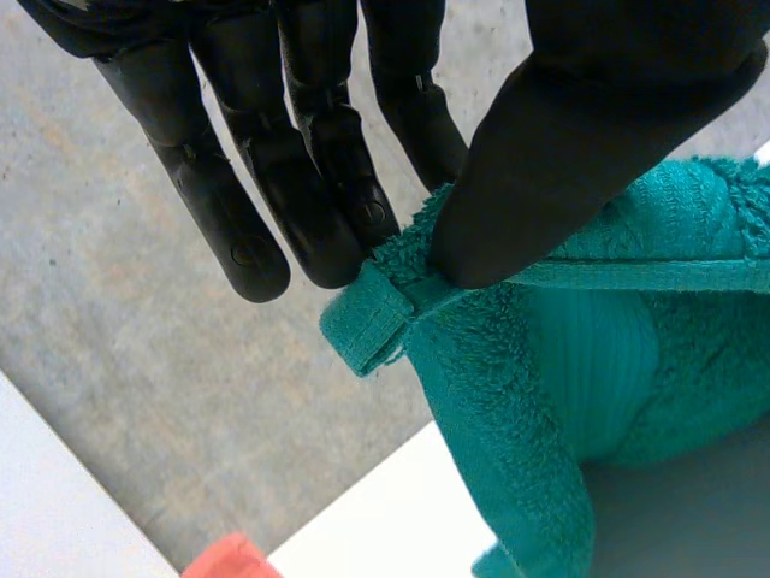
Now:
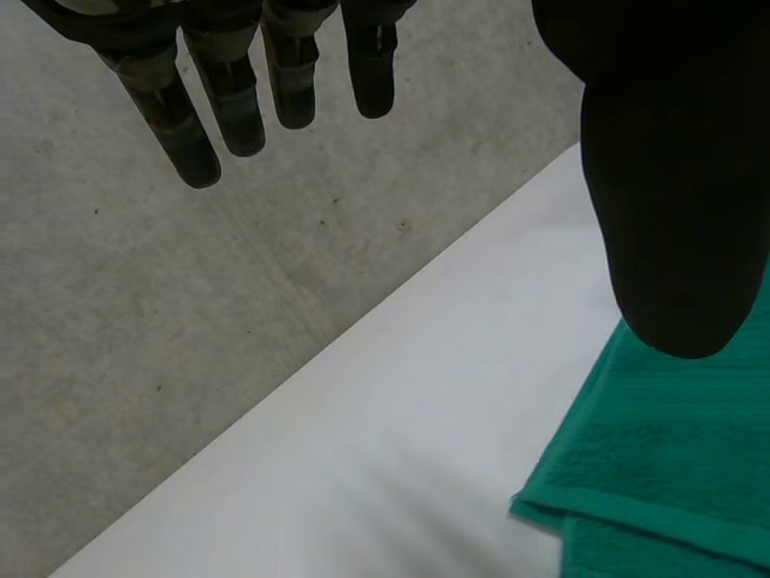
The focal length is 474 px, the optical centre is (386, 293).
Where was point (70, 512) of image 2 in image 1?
[309, 480]
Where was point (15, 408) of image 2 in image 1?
[267, 387]
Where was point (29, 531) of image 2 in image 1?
[280, 492]
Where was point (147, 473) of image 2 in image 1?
[368, 452]
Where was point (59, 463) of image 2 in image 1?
[300, 436]
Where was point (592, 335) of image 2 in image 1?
out of view
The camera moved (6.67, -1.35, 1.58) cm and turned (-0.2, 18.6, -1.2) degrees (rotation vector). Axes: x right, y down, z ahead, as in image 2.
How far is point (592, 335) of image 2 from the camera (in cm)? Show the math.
Same point in image 1: out of view, so can't triangulate
Estimated depth: about 36.5 cm
